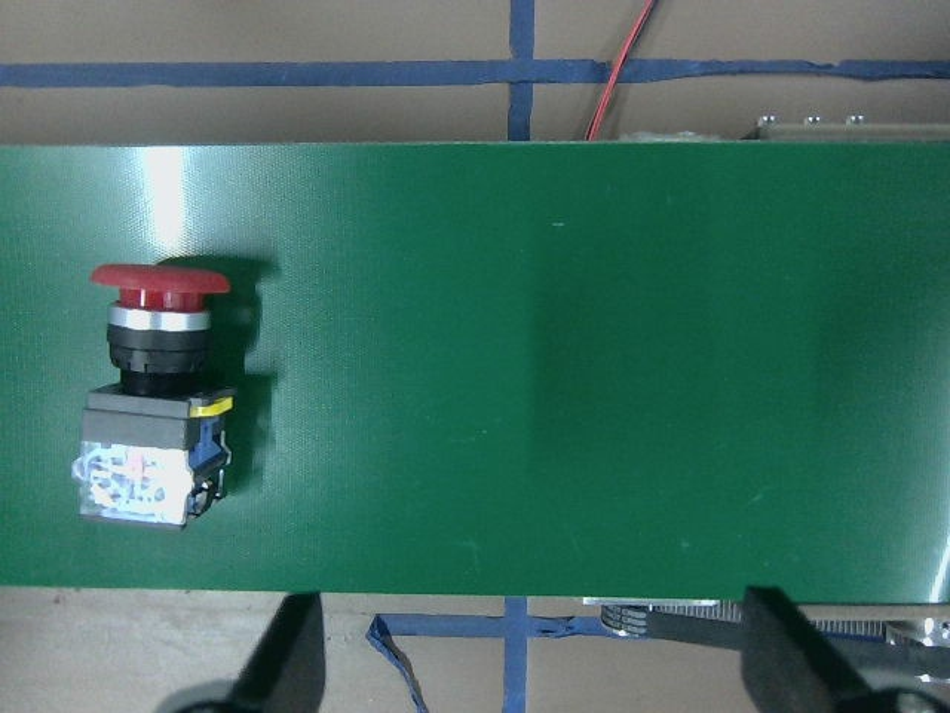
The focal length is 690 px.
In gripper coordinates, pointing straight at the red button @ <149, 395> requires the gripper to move up.
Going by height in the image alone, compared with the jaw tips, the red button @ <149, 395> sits higher.
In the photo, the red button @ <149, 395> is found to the left of the gripper.
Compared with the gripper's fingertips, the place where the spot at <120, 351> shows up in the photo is higher.
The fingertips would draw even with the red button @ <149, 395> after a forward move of 56 mm.
